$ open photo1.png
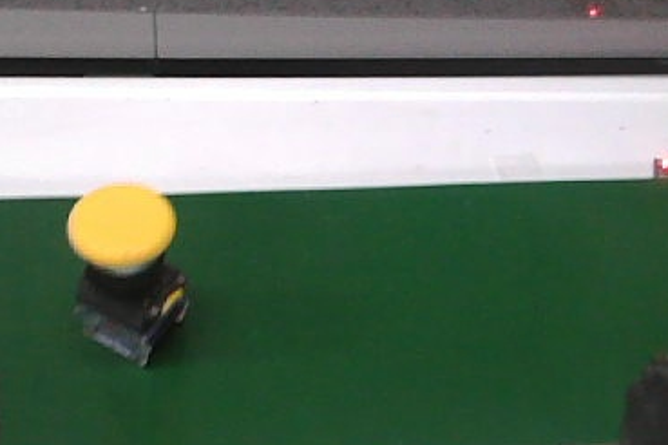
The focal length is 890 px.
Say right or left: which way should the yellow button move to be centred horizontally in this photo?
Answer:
right
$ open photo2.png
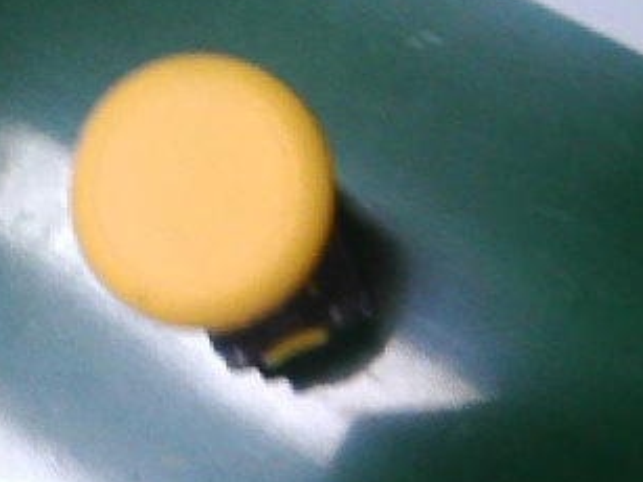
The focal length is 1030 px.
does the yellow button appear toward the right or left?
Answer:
left
